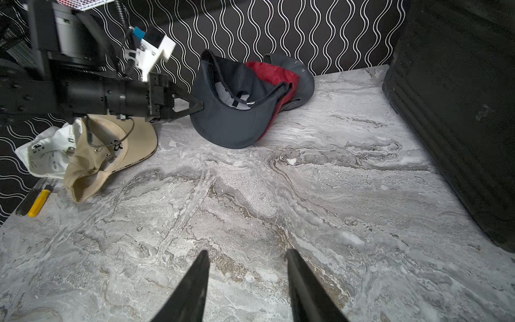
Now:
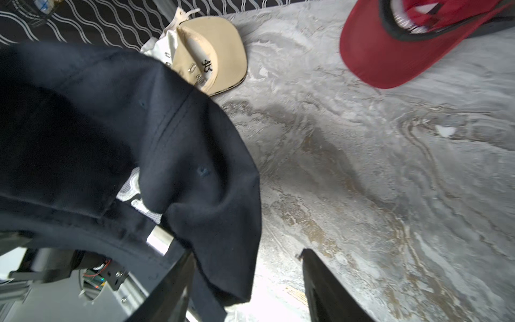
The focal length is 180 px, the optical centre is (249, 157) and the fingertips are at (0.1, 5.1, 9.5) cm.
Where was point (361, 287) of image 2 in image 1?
[267, 296]
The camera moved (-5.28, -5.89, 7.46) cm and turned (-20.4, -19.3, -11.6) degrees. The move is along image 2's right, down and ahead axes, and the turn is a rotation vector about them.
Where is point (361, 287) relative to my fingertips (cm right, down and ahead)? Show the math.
In image 1: (267, 296)
Lens distortion: small
Without the rotation = (267, 296) rotated by (20.4, 19.3, 11.6) degrees = (303, 224)
Parallax in y = 224 − 287 = -63 px
Pixels from centre = 224 − 157 = 67 px
Depth = (focal length × move down − pixels from centre × move ahead) ÷ parallax = (180 × (-5.89) − 67 × 7.46) ÷ (-63) = (-1060.2 − 499.82) ÷ (-63) = -1560.02 ÷ (-63) = 24.8 cm
Right of the camera ≈ 15.5 cm
Down from the camera ≈ 16.7 cm
From the fingertips = (right, down, depth) − fingertips = (15.5, 16.7, 24.8) − (0.1, 5.1, 9.5) = (15.4, 11.6, 15.3) cm
Is that point where the fingertips would close? no
